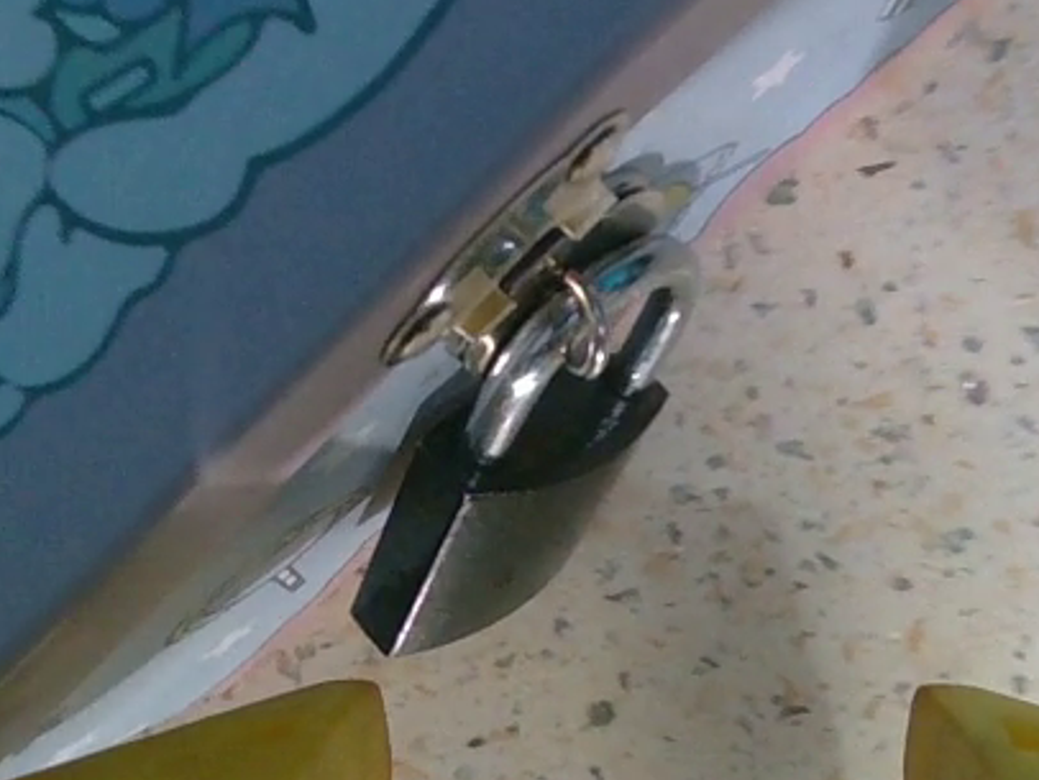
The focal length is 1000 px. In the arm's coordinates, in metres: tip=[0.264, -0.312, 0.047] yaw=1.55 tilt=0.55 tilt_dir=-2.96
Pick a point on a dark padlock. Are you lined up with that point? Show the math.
Dark padlock: pixel (497, 512)
Where the gripper would land: (677, 658)
Error right in the picture ≈ -0.013 m
Error up in the picture ≈ 0.021 m
Picture right, in the arm's axes = (cos(yaw), sin(yaw)) = (cos(1.55), sin(1.55)) = (0.021, 1.000)
Picture up, in the arm's axes = (-sin(yaw), cos(yaw)) = (-1.000, 0.021)
Move = error right * picture right + error up * picture up = -0.013 * (0.021, 1.000) + 0.021 * (-1.000, 0.021) = (-0.021, -0.013) m
New position = tip + move = (0.264, -0.312) + (-0.021, -0.013) = (0.243, -0.325) m
Distance to move = sqrt((-0.021)^2 + (-0.013)^2) = 0.025 m
Lined up (within 0.02 m)? 0.025 >= 0.02, so no
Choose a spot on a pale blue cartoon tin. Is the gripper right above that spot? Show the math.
Pale blue cartoon tin: pixel (121, 144)
Where the gripper would land: (677, 658)
Error right in the picture ≈ -0.027 m
Error up in the picture ≈ 0.044 m
Picture right, in the arm's axes = (cos(yaw), sin(yaw)) = (cos(1.55), sin(1.55)) = (0.021, 1.000)
Picture up, in the arm's axes = (-sin(yaw), cos(yaw)) = (-1.000, 0.021)
Move = error right * picture right + error up * picture up = -0.027 * (0.021, 1.000) + 0.044 * (-1.000, 0.021) = (-0.045, -0.026) m
New position = tip + move = (0.264, -0.312) + (-0.045, -0.026) = (0.219, -0.338) m
Distance to move = sqrt((-0.045)^2 + (-0.026)^2) = 0.052 m
Lined up (within 0.02 m)? 0.052 >= 0.02, so no
